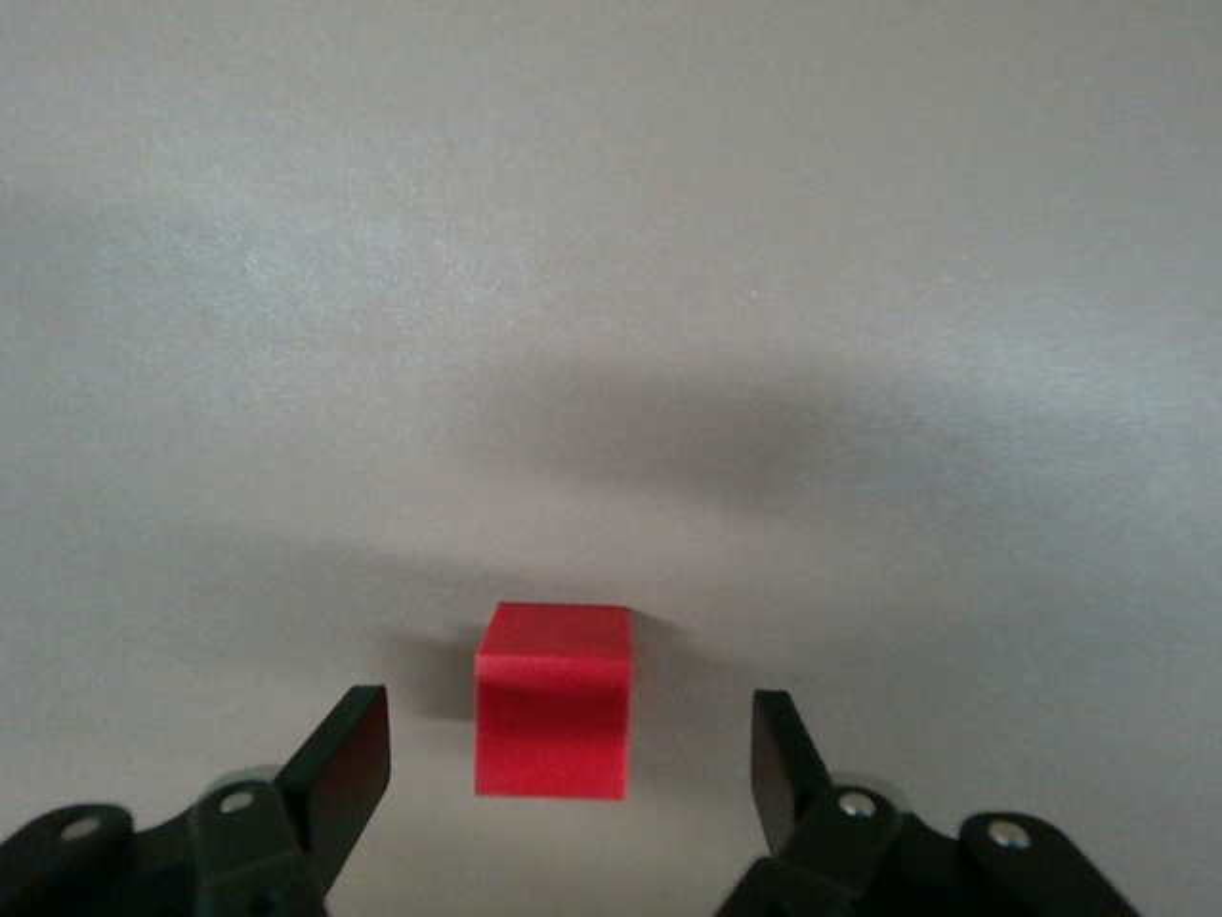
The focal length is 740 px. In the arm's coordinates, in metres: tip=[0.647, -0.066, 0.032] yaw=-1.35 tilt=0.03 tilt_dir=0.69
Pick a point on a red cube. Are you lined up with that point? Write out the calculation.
Red cube: at (554, 700)
Going straight down, the gripper lands at: (570, 746)
Error right in the picture: about -0.003 m
Error up in the picture: about 0.016 m
Picture right, in the arm's axes = (cos(yaw), sin(yaw)) = (cos(-1.35), sin(-1.35)) = (0.219, -0.976)
Picture up, in the arm's axes = (-sin(yaw), cos(yaw)) = (0.976, 0.219)
Move = error right * picture right + error up * picture up = -0.003 * (0.219, -0.976) + 0.016 * (0.976, 0.219) = (0.015, 0.006) m
New position = tip + move = (0.647, -0.066) + (0.015, 0.006) = (0.662, -0.060) m
Distance to move = sqrt(0.015^2 + 0.006^2) = 0.016 m
Lined up (within 0.02 m)? 0.016 < 0.02, so yes
